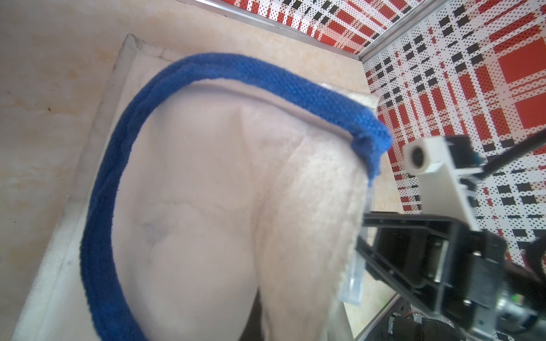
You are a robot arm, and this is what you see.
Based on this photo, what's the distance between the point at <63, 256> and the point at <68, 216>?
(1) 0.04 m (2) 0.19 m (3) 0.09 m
1
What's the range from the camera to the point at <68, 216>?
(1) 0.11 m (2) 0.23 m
2
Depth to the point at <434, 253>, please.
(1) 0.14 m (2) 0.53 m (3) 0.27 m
1
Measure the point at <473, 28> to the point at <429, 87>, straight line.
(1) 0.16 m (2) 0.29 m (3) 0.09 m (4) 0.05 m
1
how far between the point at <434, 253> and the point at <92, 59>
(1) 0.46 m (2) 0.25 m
1
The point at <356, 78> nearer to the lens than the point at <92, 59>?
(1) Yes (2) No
2
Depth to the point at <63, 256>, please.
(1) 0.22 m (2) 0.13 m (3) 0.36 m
1
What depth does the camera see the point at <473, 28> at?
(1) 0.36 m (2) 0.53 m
2
